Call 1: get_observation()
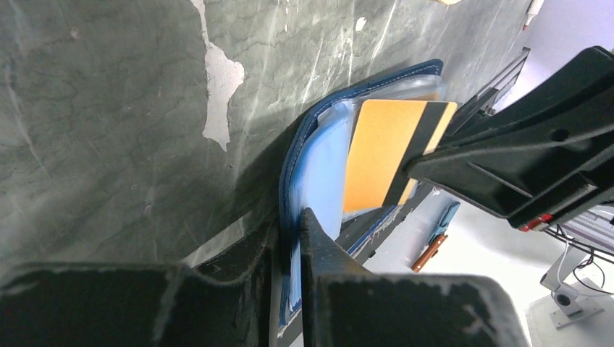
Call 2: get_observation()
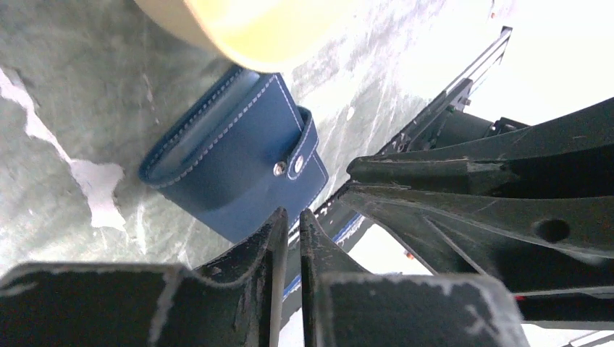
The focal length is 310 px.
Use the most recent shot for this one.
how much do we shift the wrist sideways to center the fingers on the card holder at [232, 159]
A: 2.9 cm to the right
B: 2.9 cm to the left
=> B
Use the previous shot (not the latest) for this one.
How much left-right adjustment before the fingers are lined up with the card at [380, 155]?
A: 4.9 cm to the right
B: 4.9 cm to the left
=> A
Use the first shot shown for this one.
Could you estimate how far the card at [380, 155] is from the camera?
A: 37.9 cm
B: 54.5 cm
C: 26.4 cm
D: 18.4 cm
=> D
